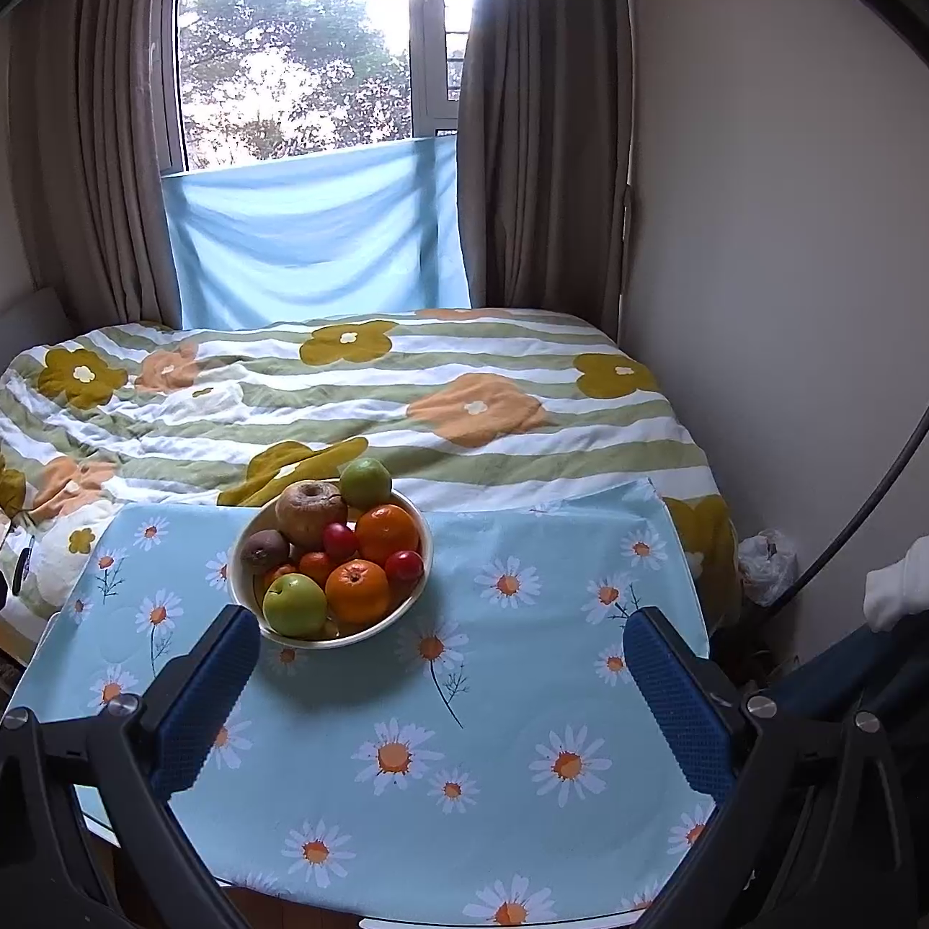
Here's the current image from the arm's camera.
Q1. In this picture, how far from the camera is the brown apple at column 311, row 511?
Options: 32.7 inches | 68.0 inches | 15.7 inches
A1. 15.7 inches

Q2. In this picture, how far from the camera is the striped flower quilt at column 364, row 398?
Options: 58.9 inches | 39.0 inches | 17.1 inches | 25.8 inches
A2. 39.0 inches

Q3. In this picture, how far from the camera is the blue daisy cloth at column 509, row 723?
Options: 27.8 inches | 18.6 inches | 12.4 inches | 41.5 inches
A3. 12.4 inches

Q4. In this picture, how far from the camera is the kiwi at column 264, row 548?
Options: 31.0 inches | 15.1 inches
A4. 15.1 inches

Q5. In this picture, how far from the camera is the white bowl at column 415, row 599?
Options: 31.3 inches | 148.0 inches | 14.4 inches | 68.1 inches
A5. 14.4 inches

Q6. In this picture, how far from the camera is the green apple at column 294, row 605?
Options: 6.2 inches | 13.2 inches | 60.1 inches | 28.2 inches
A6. 13.2 inches

